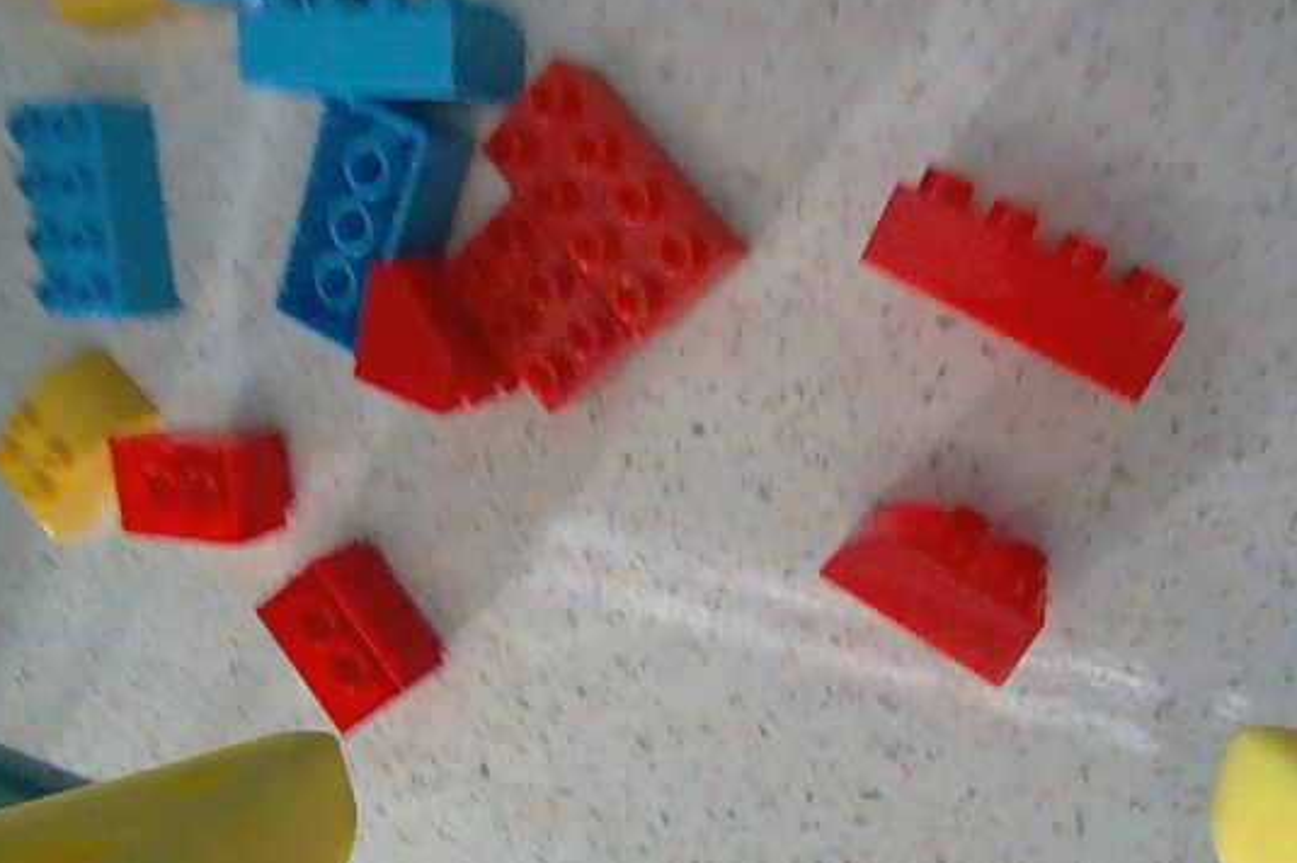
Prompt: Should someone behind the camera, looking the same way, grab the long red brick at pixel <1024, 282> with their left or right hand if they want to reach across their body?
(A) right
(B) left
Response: B

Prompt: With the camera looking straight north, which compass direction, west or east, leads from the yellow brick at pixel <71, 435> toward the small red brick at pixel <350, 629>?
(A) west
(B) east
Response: B

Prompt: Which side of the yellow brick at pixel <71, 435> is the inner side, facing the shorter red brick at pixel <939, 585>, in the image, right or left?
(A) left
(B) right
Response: B

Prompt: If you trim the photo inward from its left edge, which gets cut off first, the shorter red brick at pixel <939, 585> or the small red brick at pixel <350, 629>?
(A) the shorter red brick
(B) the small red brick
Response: B

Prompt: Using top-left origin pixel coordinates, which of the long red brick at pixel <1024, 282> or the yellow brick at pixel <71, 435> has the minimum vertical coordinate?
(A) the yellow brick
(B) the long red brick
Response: B

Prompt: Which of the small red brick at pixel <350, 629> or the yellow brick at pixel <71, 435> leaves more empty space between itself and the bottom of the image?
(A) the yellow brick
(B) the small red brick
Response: A

